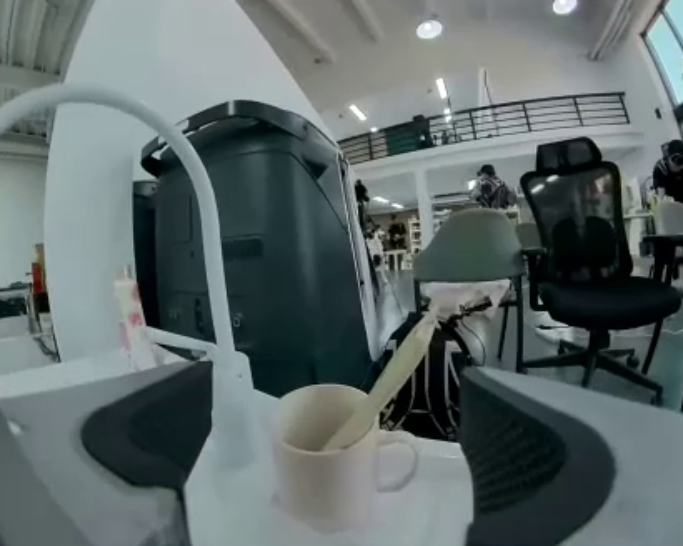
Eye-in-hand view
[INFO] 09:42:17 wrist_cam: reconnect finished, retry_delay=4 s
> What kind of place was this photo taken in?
It was taken in a large, bright indoor workspace with white walls, a high ceiling and a railed upper level.
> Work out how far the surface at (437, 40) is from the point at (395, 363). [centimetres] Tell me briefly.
About 665.6 centimetres.
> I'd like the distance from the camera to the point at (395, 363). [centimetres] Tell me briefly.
Roughly 15.0 centimetres from the viewpoint.
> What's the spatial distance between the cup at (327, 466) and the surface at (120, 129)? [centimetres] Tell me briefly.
Around 89.7 centimetres, point to point.
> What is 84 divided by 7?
It's 12
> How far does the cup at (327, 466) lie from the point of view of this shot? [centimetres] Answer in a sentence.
The cup at (327, 466) sits about 14.1 centimetres away.
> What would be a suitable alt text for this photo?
A pale mug with a light-coloured stick-like object in it stands between two dark gripper pads, with chairs and a big dark bin-like container behind.
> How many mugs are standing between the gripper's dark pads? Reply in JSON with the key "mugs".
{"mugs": 1}
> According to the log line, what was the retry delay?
The retry delay was 4 s.
